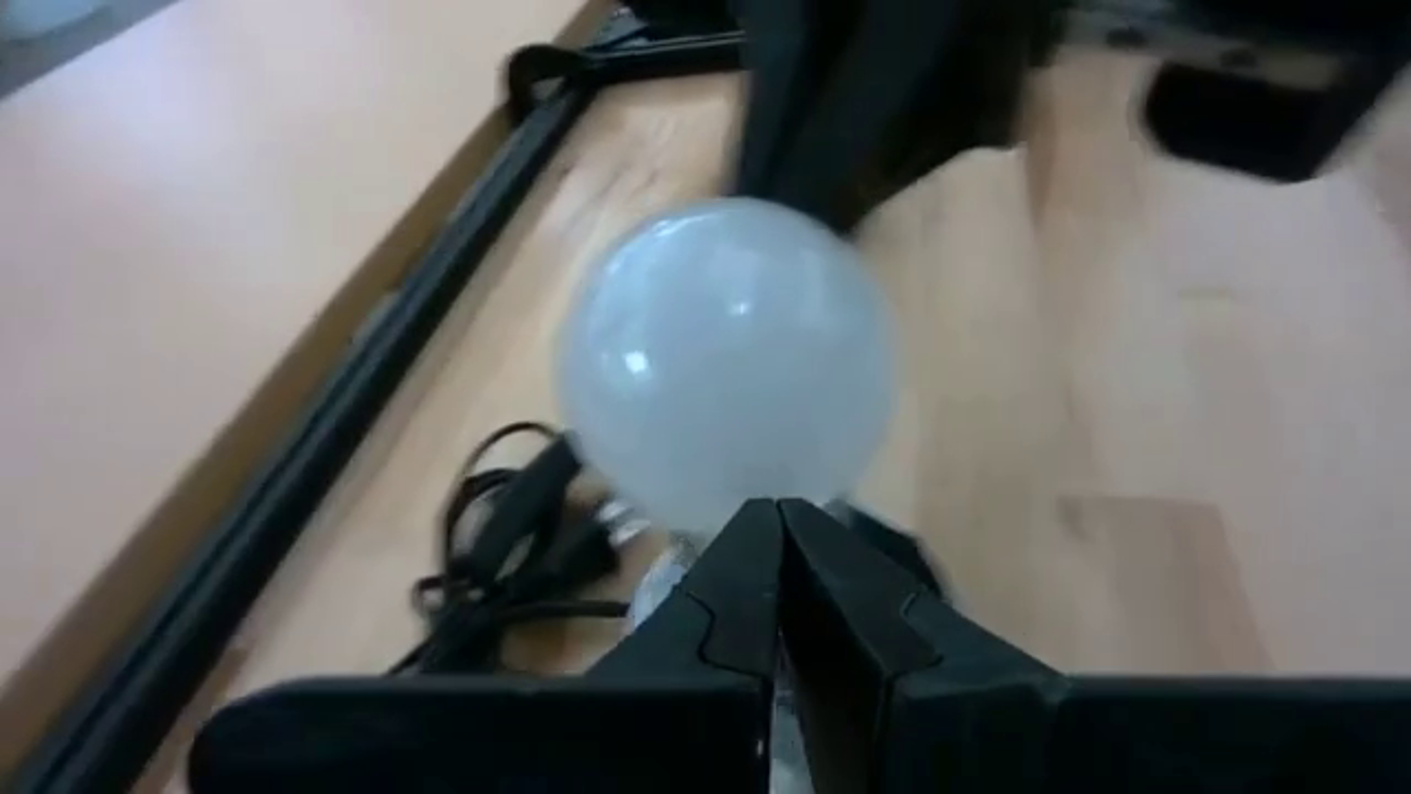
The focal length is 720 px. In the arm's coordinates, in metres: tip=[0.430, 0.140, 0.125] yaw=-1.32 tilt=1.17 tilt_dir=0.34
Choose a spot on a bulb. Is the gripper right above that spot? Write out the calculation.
Bulb: at (728, 362)
Going straight down, the gripper lands at: (837, 793)
Error right in the image: about -0.005 m
Error up in the image: about 0.026 m
Image right, in the arm's axes = (cos(yaw), sin(yaw)) = (cos(-1.32), sin(-1.32)) = (0.248, -0.969)
Image up, in the arm's axes = (-sin(yaw), cos(yaw)) = (0.969, 0.248)
Move = error right * image right + error up * image up = -0.005 * (0.248, -0.969) + 0.026 * (0.969, 0.248) = (0.024, 0.011) m
Target = tip + move = (0.430, 0.140) + (0.024, 0.011) = (0.454, 0.151) m
Length of the move = sqrt(0.024^2 + 0.011^2) = 0.026 m
Lined up (within 0.02 m)? 0.026 >= 0.02, so no
